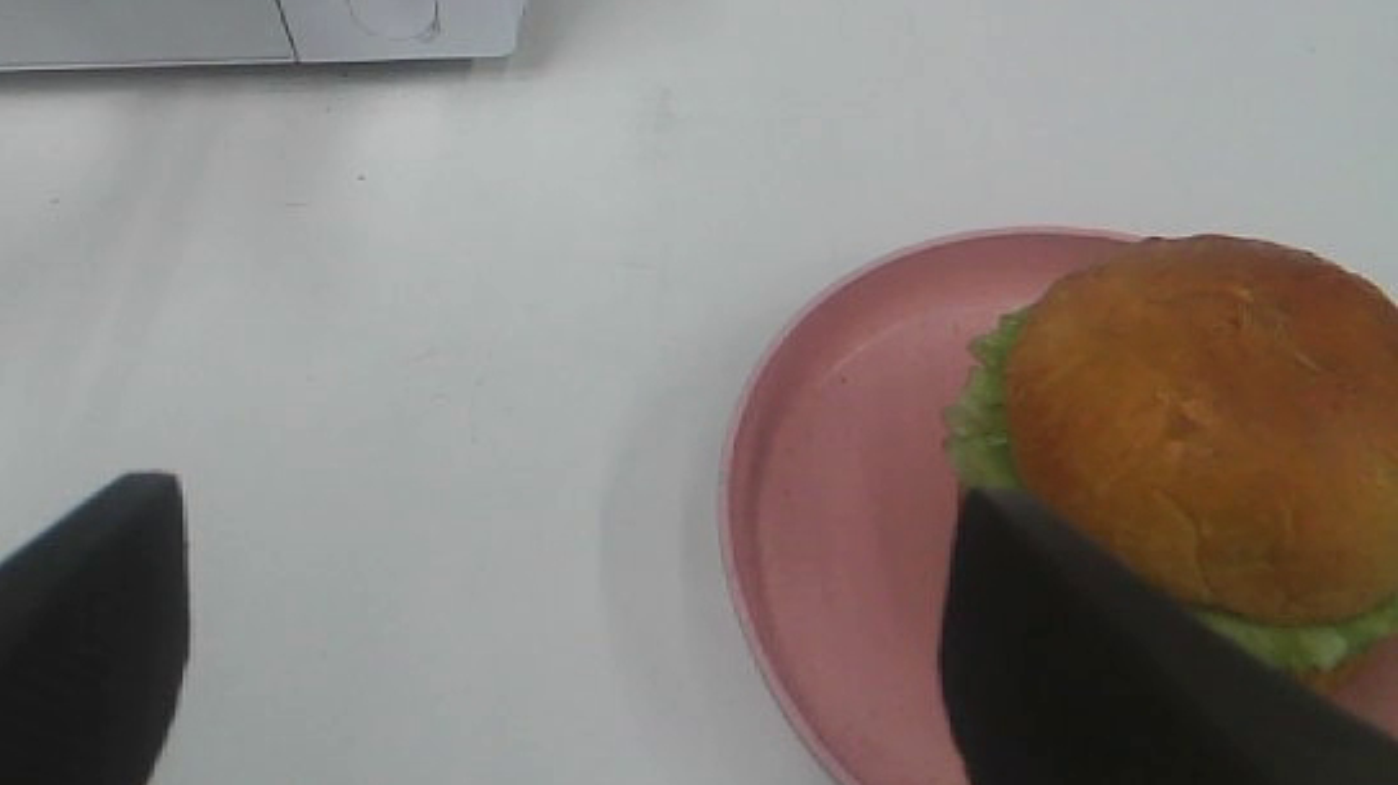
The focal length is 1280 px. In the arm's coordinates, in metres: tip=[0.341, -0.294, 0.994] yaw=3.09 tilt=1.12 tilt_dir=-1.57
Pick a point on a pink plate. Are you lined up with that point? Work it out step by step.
Pink plate: pixel (840, 490)
Going straight down, the gripper lands: below the image
Offset right in the image ~ 0.063 m
Offset up in the image ~ 0.147 m
Image right, in the arm's axes = (cos(yaw), sin(yaw)) = (cos(3.09), sin(3.09)) = (-0.999, 0.052)
Image up, in the arm's axes = (-sin(yaw), cos(yaw)) = (-0.052, -0.999)
Move = offset right * image right + offset up * image up = 0.063 * (-0.999, 0.052) + 0.147 * (-0.052, -0.999) = (-0.071, -0.144) m
Target = tip + move = (0.341, -0.294) + (-0.071, -0.144) = (0.270, -0.438) m
Distance to move = sqrt((-0.071)**2 + (-0.144)**2) = 0.161 m
Lined up (within 0.02 m)? 0.161 >= 0.02, so no
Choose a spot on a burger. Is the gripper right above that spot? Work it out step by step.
Burger: pixel (1195, 397)
Going straight down, the gripper lands: below the image
Offset right in the image ~ 0.119 m
Offset up in the image ~ 0.096 m
Image right, in the arm's axes = (cos(yaw), sin(yaw)) = (cos(3.09), sin(3.09)) = (-0.999, 0.052)
Image up, in the arm's axes = (-sin(yaw), cos(yaw)) = (-0.052, -0.999)
Move = offset right * image right + offset up * image up = 0.119 * (-0.999, 0.052) + 0.096 * (-0.052, -0.999) = (-0.124, -0.090) m
Target = tip + move = (0.341, -0.294) + (-0.124, -0.090) = (0.217, -0.384) m
Distance to move = sqrt((-0.124)**2 + (-0.090)**2) = 0.153 m
Lined up (within 0.02 m)? 0.153 >= 0.02, so no
